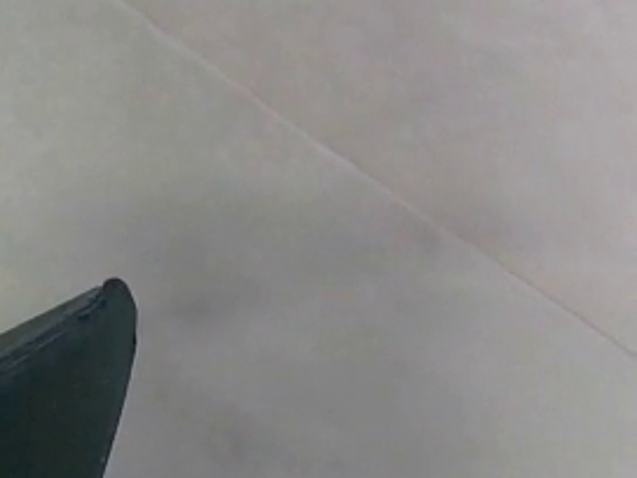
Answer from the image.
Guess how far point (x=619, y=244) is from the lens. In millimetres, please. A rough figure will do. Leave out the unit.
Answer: 304
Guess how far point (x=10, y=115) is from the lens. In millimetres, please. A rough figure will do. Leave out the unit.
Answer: 244
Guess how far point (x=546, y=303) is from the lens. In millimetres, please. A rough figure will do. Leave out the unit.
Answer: 298
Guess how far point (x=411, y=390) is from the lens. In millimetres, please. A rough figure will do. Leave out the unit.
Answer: 287
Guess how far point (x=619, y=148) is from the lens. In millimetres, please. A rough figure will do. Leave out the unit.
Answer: 300
